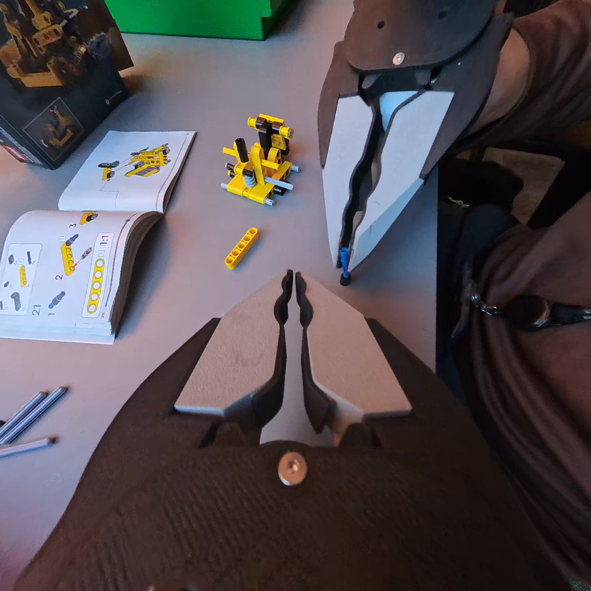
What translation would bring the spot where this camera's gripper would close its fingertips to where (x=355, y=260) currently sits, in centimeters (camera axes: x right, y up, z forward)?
(3.9, 0.7, 0.7)

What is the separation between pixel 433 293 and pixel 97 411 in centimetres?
23.7

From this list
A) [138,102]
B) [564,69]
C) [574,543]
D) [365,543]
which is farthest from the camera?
[138,102]

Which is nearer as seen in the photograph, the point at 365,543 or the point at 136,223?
the point at 365,543

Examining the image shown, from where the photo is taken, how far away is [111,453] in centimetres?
5.5

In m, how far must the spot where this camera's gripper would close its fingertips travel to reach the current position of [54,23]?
0.333

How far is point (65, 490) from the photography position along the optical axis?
5.43 inches

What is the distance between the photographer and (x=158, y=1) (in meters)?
0.350

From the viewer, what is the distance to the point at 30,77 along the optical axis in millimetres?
223

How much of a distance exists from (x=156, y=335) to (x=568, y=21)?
359 millimetres

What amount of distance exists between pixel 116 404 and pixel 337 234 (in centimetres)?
17.7

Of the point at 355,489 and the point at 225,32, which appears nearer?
the point at 355,489

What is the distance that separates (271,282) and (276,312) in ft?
0.074

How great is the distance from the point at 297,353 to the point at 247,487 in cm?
12.0

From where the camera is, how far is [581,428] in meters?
0.173

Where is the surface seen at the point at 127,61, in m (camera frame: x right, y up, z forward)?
(-0.219, 0.305, 0.324)

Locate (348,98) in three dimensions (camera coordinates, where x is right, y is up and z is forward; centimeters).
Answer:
(3.2, 11.7, 14.8)

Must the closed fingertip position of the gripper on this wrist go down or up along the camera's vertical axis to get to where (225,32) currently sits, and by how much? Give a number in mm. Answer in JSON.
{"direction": "up", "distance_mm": 372}

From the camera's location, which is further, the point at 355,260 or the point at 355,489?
the point at 355,260

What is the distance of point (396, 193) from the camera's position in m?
0.138

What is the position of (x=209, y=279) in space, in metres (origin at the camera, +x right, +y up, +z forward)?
(-0.067, 0.012, 0.193)

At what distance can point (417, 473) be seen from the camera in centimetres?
4.9

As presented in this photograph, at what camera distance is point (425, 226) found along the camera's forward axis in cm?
20.6

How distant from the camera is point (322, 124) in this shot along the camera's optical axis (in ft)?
0.515

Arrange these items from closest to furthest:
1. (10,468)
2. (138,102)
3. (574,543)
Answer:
(10,468) < (574,543) < (138,102)

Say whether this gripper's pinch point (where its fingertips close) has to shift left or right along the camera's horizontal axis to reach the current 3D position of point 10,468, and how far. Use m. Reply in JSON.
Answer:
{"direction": "left", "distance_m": 0.165}

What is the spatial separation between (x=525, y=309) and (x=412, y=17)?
221 mm
